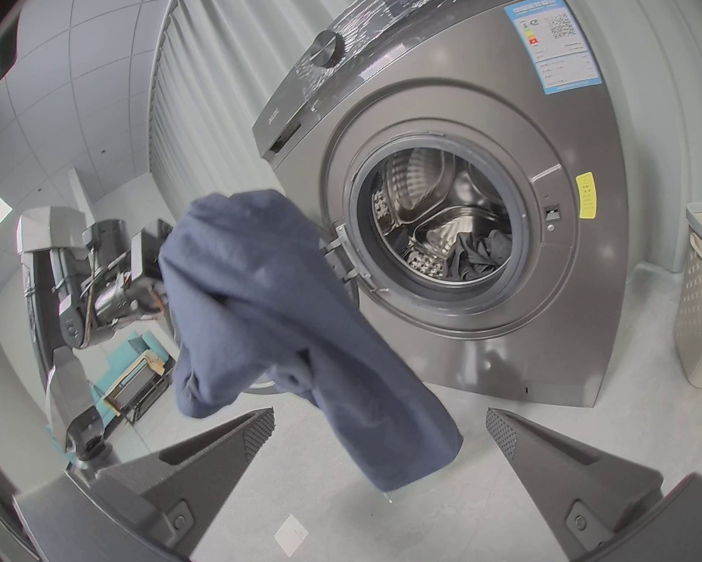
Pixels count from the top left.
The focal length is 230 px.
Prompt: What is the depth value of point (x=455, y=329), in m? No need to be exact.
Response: 0.43 metres

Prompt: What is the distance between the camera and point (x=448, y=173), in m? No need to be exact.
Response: 0.52 metres

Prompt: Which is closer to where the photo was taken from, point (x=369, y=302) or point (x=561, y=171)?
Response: Point (x=561, y=171)

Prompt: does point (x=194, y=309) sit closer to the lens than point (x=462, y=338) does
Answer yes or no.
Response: Yes

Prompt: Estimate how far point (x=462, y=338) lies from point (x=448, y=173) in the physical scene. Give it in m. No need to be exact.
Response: 0.41 metres

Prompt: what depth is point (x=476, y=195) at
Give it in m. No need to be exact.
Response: 0.52 metres

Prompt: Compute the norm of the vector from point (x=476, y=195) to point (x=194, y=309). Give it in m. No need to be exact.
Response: 0.62 metres

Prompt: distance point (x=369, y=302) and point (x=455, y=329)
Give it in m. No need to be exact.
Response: 0.22 metres

